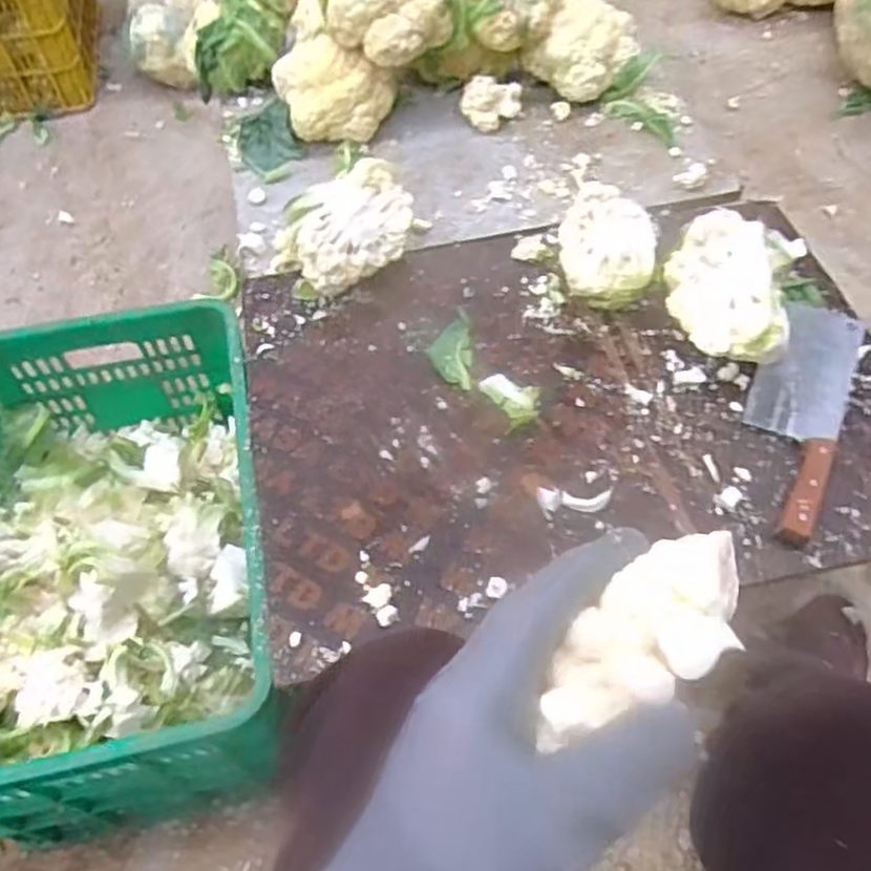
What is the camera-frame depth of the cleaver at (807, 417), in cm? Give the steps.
Edge pixels: (835, 310), (779, 538)
Physical size across the line of sight ≈ 24.6 cm
Size in the image = √((835 - 779)² + (538 - 310)²) = 235 px
Focal length ≈ 760 px
Distance from the camera = focal length × physical size / size in the image = 760 × 24.6 / 235 = 79.6 cm
